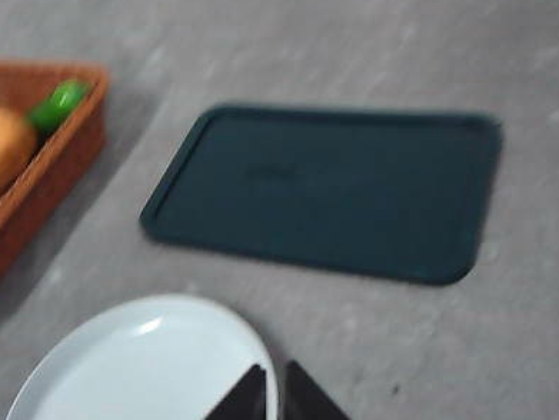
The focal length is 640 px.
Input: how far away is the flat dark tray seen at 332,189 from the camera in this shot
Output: about 50.1 centimetres
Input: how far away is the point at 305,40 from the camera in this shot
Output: about 64.7 centimetres
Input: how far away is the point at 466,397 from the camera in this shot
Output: about 37.3 centimetres
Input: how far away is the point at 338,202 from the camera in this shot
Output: about 49.1 centimetres
